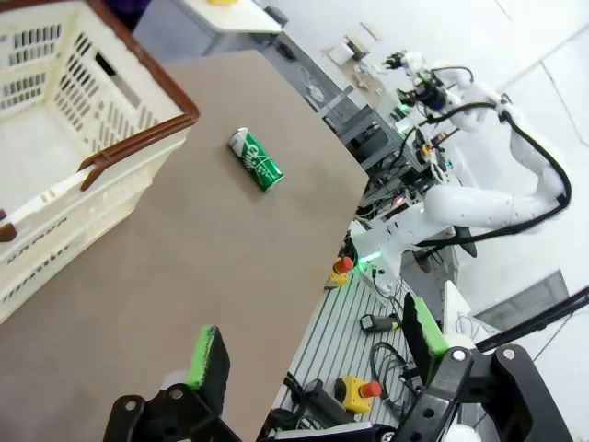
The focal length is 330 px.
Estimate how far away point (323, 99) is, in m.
4.115
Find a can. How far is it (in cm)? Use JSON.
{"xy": [255, 157], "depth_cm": 64.9}
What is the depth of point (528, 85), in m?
3.235
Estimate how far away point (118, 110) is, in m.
0.354
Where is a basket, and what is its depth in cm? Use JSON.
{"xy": [139, 137], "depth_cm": 25.5}
